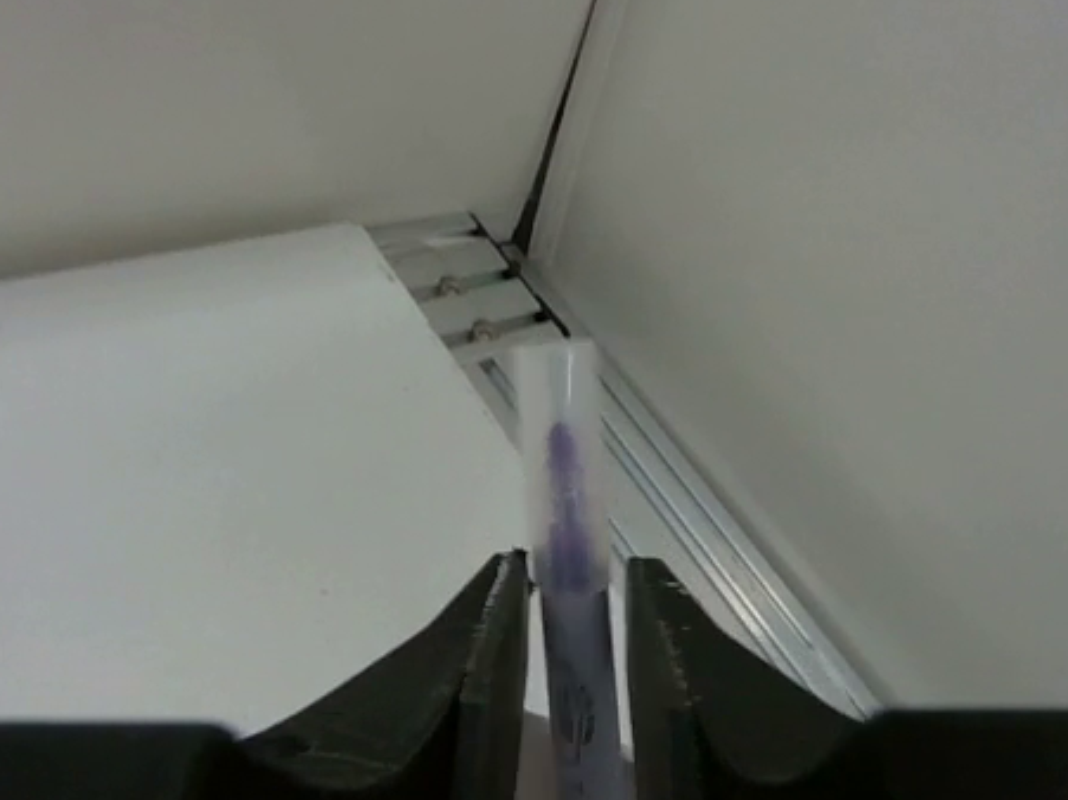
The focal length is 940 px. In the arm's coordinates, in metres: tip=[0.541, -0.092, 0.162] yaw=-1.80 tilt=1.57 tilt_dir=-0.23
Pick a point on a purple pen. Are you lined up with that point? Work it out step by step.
Purple pen: pixel (569, 476)
Where the gripper would land if lowered straight down: (572, 576)
Gap right in the picture ≈ -0.005 m
Gap up in the picture ≈ 0.010 m
Picture right, in the arm's axes = (cos(yaw), sin(yaw)) = (cos(-1.80), sin(-1.80)) = (-0.227, -0.974)
Picture up, in the arm's axes = (-sin(yaw), cos(yaw)) = (0.974, -0.227)
Move = gap right * picture right + gap up * picture up = -0.005 * (-0.227, -0.974) + 0.010 * (0.974, -0.227) = (0.011, 0.003) m
New position = tip + move = (0.541, -0.092) + (0.011, 0.003) = (0.552, -0.089) m
Distance to move = sqrt(0.011^2 + 0.003^2) = 0.011 m
Lined up (within 0.02 m)? 0.011 < 0.02, so yes
